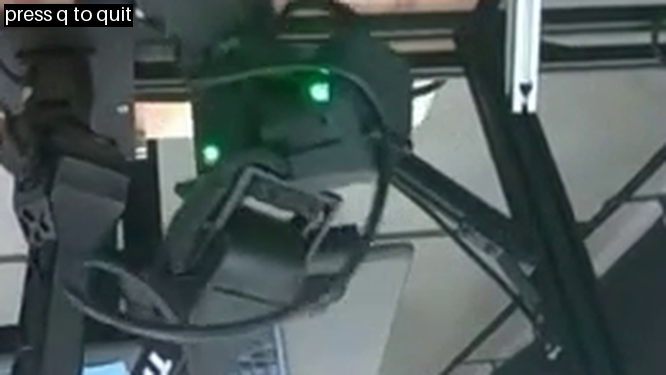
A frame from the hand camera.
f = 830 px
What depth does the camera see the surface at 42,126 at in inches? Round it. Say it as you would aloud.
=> Twenty-four inches.
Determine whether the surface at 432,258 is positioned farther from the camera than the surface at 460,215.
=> Yes.
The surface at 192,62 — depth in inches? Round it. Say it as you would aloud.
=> Eighteen inches.
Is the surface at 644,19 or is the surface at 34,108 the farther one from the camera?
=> The surface at 644,19.
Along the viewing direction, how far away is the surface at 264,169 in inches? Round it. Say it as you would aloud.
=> Seventeen inches.
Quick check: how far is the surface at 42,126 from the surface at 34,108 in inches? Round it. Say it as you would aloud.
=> One inch.
